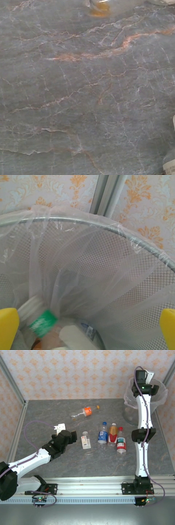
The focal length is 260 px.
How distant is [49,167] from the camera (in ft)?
0.76

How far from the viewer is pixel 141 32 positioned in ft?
1.05

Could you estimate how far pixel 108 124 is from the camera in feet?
0.85

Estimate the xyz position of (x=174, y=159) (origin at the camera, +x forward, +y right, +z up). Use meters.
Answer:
(0.225, 0.074, -0.061)

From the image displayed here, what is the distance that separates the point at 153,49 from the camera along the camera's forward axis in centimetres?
31.1

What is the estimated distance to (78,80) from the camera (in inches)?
10.80

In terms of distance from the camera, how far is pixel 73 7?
31.9 centimetres

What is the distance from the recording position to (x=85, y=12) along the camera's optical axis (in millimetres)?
319

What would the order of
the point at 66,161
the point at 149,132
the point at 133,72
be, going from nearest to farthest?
the point at 66,161 → the point at 149,132 → the point at 133,72

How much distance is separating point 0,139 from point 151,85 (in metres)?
0.17

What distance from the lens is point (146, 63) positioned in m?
0.30

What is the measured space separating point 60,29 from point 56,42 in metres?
0.02

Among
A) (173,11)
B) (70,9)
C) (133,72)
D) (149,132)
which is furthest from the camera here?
(173,11)

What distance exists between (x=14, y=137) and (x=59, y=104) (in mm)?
53

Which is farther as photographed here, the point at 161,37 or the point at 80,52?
the point at 161,37

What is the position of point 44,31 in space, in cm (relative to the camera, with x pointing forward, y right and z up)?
(29.5, -5.1, 6.6)

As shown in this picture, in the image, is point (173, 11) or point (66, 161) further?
point (173, 11)

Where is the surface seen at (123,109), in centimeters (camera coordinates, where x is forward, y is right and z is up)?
(26.8, 3.7, -2.2)

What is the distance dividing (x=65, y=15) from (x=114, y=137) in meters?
0.16

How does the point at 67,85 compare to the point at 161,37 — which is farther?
the point at 161,37

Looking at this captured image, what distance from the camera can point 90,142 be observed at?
0.811 ft

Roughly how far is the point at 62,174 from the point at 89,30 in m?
0.17

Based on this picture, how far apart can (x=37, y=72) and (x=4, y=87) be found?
3.8cm
